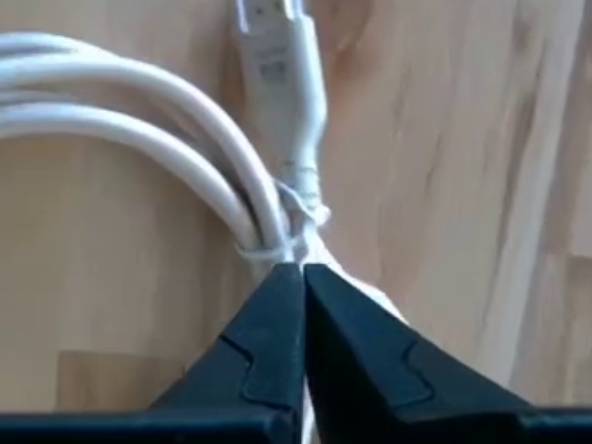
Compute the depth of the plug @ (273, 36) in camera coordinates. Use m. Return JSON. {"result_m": 0.144}
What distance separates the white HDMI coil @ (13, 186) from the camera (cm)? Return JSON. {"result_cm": 15.0}
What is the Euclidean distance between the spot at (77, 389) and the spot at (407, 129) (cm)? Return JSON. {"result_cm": 11.9}
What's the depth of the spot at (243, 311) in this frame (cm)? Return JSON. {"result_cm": 8.4}
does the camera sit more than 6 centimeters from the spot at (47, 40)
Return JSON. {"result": true}
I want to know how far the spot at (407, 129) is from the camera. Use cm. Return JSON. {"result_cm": 15.9}
